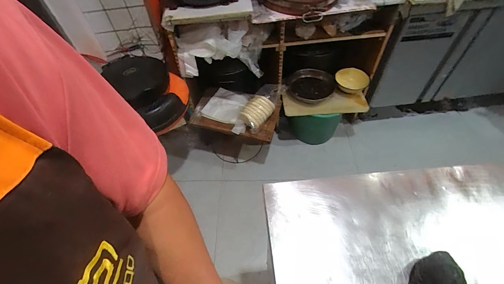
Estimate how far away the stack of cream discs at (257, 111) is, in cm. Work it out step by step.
Edge pixels: (268, 98), (244, 123)
Actual size ~ 17.1 cm
Apparent size = sqrt((268 - 244)**2 + (123 - 98)**2) = 35 px
Focal length ~ 250 px
Distance = focal length * actual size / apparent size = 250 * 17.1 / 35 = 122.1 cm
